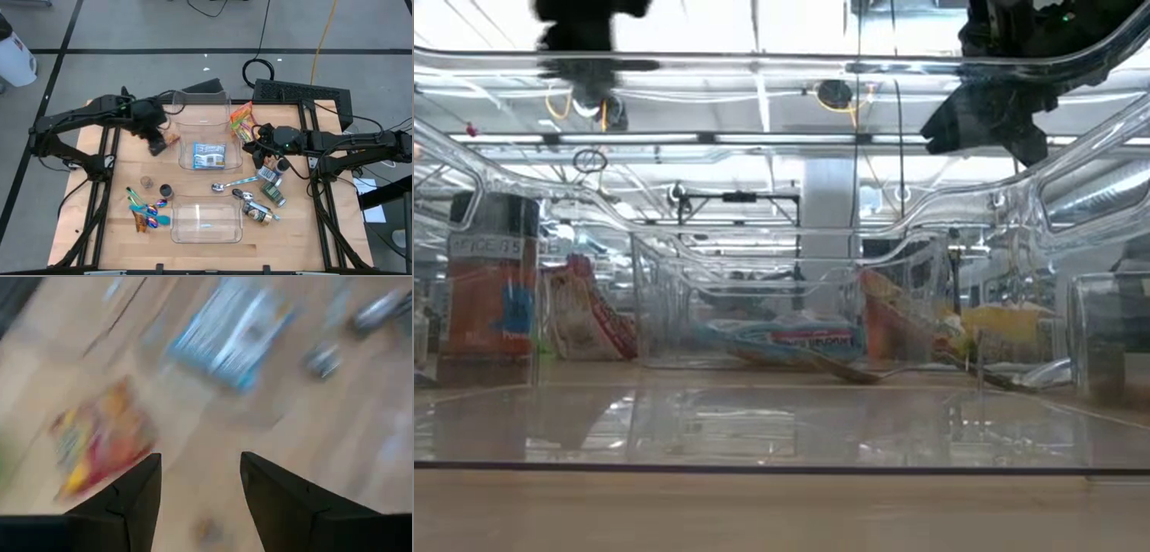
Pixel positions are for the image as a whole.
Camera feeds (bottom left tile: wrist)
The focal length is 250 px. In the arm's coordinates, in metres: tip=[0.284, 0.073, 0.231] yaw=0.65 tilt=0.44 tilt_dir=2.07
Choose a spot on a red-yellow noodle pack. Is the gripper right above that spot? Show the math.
Red-yellow noodle pack: pixel (103, 441)
Going straight down, the gripper lands at: (172, 444)
Error right in the picture ≈ -0.077 m
Error up in the picture ≈ 0.006 m
Picture right, in the arm's axes = (cos(yaw), sin(yaw)) = (cos(0.65), sin(0.65)) = (0.796, 0.605)
Picture up, in the arm's axes = (-sin(yaw), cos(yaw)) = (-0.605, 0.796)
Move = error right * picture right + error up * picture up = -0.077 * (0.796, 0.605) + 0.006 * (-0.605, 0.796) = (-0.065, -0.042) m
New position = tip + move = (0.284, 0.073) + (-0.065, -0.042) = (0.219, 0.031) m
Length of the move = sqrt((-0.065)^2 + (-0.042)^2) = 0.077 m
Lined up (within 0.02 m)? 0.077 >= 0.02, so no
